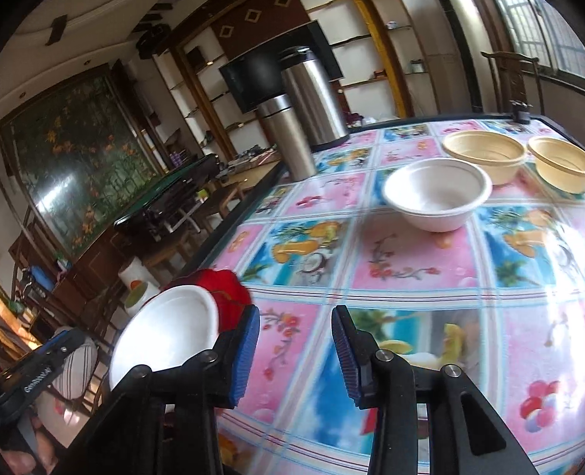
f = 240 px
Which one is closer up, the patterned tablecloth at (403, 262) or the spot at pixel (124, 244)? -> the patterned tablecloth at (403, 262)
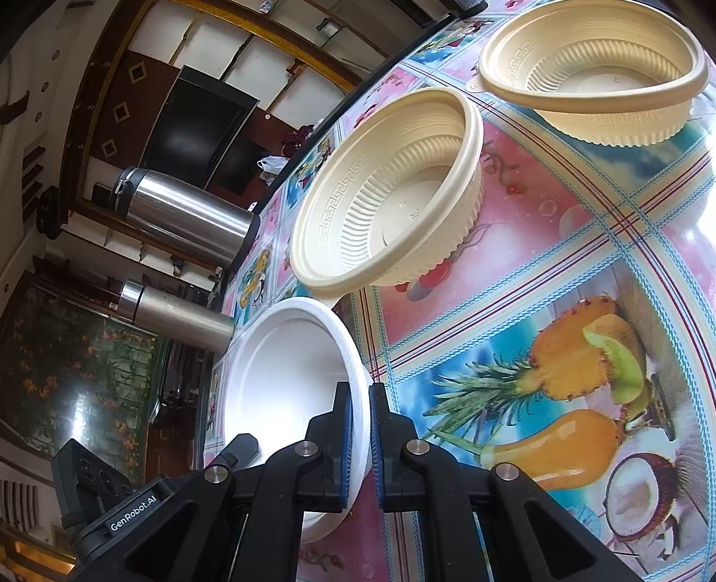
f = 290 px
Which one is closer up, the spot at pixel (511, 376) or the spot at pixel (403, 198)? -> the spot at pixel (511, 376)
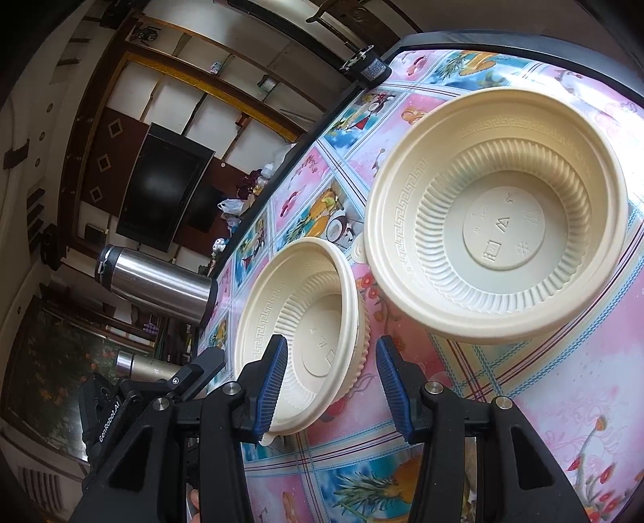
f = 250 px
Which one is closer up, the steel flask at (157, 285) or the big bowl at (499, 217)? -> the big bowl
